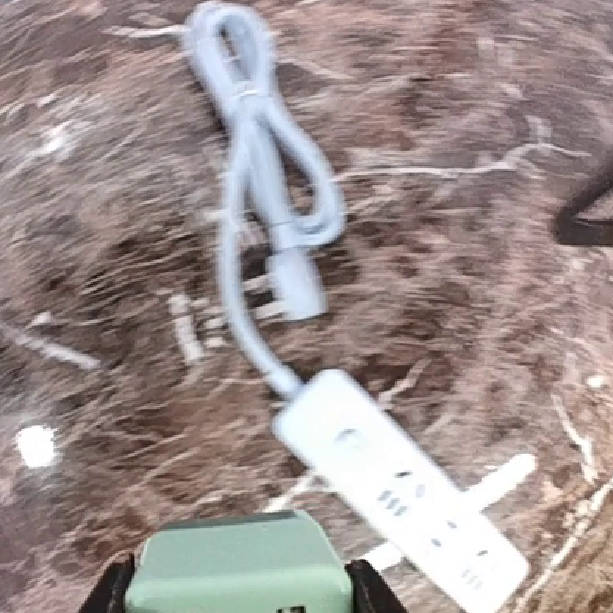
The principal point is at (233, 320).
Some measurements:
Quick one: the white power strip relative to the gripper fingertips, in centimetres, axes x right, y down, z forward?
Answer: [4.8, 0.0, 14.8]
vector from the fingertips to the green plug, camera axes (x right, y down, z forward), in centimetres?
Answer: [-0.2, -0.9, -1.7]
